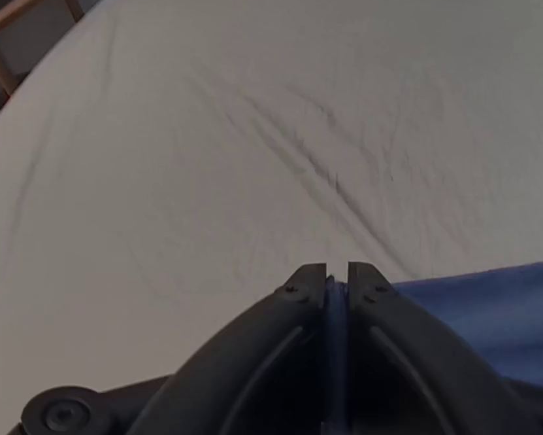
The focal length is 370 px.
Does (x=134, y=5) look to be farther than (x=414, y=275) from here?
Yes

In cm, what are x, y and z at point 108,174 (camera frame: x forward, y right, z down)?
(41.2, -19.0, -3.9)

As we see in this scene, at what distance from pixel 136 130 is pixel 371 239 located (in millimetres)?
316

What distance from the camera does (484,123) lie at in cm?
30.8

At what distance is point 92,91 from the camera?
1.748 ft

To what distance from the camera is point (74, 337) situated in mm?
311

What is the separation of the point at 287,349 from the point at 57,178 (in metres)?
0.452

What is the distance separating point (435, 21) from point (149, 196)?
0.422 metres

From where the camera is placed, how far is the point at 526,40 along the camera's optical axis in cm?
34.6

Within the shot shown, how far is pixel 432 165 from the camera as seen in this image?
0.304 m

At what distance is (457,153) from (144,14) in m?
0.669

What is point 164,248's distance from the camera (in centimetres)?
33.8

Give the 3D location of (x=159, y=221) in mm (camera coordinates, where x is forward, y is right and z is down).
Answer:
(357, -108, 8)

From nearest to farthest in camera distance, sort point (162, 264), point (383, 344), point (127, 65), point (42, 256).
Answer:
point (383, 344) < point (162, 264) < point (42, 256) < point (127, 65)

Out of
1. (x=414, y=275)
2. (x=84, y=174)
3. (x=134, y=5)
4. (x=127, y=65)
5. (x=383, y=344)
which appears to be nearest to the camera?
(x=383, y=344)

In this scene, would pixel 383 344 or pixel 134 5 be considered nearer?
pixel 383 344

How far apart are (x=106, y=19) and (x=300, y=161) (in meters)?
0.662

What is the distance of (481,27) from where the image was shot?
15.05 inches

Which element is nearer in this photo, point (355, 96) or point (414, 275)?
point (414, 275)

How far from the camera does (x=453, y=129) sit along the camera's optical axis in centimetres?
31.6

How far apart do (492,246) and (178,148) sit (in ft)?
1.066

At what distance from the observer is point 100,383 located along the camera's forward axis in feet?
0.930

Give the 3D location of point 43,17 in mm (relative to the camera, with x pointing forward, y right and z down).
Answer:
(1266, -1030, -754)
